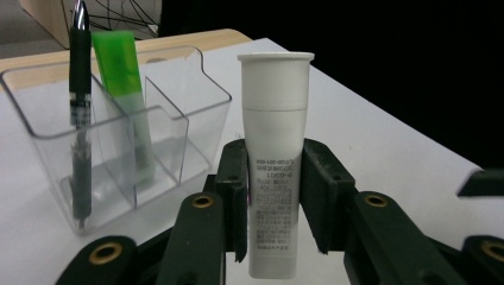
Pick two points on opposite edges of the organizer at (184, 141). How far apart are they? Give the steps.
Actual size ≈ 13.1 cm
Opposite edges: (39, 156), (210, 78)
Size in pixels = √((210 − 39)² + (156 − 78)²) = 188 px
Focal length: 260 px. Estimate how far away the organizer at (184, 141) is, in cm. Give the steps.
Depth = focal length × actual size / size in pixels = 260 × 13.1 / 188 = 18.1 cm
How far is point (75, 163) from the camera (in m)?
0.137
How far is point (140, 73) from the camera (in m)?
0.199
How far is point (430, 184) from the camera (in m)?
0.346
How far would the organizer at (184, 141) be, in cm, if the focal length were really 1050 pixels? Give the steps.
Depth = focal length × actual size / size in pixels = 1050 × 13.1 / 188 = 73.2 cm
